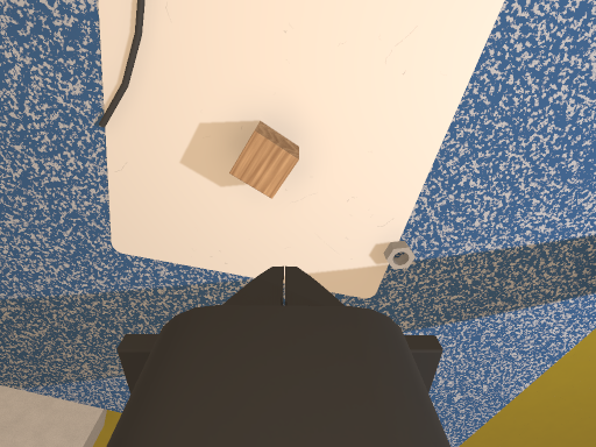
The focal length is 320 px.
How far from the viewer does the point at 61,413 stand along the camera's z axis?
54.09 inches

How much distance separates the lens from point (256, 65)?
0.852 feet

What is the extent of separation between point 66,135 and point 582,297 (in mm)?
567

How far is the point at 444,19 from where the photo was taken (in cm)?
24.4

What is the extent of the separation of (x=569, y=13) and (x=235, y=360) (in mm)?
337

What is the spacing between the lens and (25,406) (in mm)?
1347

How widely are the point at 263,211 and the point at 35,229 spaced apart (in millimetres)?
240

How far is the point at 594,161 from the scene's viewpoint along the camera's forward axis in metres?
0.29

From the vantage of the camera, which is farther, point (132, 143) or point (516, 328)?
point (516, 328)

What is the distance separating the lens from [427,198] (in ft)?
1.03

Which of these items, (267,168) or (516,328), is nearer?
(267,168)

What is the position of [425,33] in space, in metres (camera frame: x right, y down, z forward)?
(0.098, -0.147, 0.248)

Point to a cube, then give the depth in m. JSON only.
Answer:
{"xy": [265, 160], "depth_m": 0.254}

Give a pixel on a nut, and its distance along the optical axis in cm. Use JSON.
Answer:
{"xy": [402, 260], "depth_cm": 34.0}

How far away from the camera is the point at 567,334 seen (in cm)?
39.9

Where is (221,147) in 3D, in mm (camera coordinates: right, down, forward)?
(-69, -69, 291)

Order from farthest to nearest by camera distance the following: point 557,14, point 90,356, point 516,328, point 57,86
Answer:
point 90,356 → point 516,328 → point 57,86 → point 557,14

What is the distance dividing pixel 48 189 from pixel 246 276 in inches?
8.36

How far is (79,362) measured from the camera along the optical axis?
0.43m
